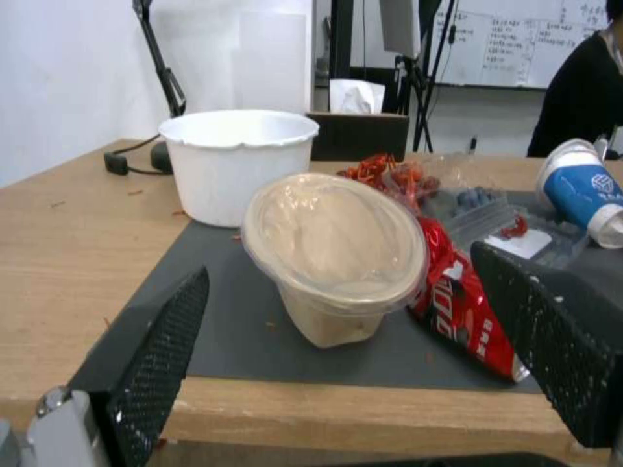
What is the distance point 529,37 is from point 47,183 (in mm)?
2949

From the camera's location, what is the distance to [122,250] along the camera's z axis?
378 millimetres

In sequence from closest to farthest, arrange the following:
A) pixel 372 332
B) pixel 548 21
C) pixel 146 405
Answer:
pixel 146 405
pixel 372 332
pixel 548 21

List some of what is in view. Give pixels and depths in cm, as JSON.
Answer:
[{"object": "crushed red soda can", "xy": [464, 312], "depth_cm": 23.7}, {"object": "white bowl", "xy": [236, 162], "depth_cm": 37.5}, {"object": "beige lidded bowl", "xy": [334, 255], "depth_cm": 27.8}]

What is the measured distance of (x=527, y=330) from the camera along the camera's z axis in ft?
0.293

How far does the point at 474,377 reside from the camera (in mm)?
231

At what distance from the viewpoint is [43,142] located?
802 millimetres

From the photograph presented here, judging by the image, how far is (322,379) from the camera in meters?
0.228

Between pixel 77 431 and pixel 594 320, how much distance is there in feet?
0.375

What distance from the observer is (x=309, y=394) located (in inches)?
8.58

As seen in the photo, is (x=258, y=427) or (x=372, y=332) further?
(x=372, y=332)

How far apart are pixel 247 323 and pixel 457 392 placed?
6.61 inches

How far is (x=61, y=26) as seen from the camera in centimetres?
72.8

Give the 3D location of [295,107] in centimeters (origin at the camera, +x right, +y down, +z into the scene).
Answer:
(-3.5, -22.8, 74.9)

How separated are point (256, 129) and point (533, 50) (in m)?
2.710

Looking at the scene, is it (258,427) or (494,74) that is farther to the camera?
(494,74)

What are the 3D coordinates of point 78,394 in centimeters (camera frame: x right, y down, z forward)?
(-4.9, 2.5, 6.6)

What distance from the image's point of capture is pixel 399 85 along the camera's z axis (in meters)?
2.169
